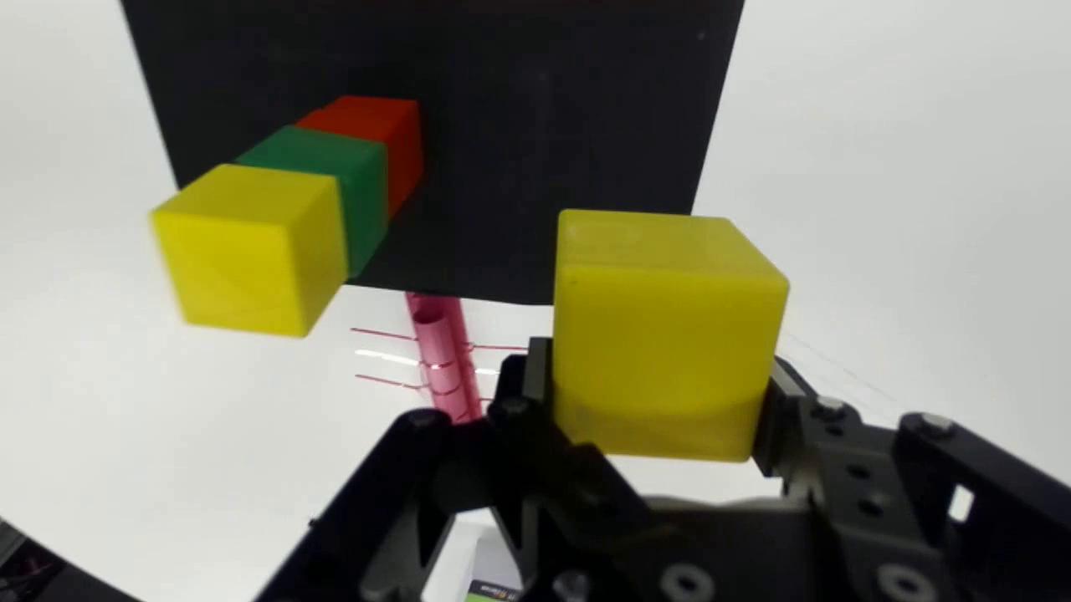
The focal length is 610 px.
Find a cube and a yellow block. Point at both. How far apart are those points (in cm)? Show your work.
Cube: pixel (299, 149), depth ≈ 26.9 cm
Yellow block: pixel (671, 291), depth ≈ 13.6 cm
Offset across the image ≈ 14.9 cm
Depth offset = 26.9 − 13.6 = 13.3 cm
Distance = √(offset across the image² + depth offset²) = √(14.9² + 13.3²) = 20.0 cm
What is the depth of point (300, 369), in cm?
54.8
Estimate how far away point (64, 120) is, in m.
0.428
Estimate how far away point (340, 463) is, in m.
0.614
